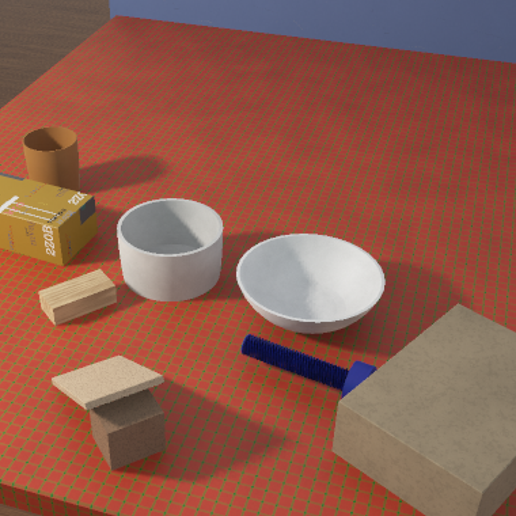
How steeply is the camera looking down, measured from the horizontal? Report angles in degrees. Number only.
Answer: 35
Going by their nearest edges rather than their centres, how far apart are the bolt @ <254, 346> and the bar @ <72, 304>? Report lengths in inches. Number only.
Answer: 6
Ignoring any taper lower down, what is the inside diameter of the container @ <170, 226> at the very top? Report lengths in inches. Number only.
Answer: 4
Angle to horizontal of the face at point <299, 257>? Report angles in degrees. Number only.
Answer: 54
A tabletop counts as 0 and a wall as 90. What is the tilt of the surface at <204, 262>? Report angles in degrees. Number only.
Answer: 88
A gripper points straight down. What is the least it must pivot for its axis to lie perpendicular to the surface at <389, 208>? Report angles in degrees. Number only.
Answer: 0
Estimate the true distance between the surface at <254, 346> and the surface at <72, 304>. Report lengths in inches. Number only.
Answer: 7
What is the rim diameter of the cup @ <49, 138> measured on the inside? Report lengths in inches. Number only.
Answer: 2
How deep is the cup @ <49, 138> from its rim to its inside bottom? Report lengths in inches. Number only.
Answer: 2
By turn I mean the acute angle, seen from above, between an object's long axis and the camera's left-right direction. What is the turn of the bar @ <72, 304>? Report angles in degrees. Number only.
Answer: 36
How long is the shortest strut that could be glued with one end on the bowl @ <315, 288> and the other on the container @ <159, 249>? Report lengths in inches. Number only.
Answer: 1
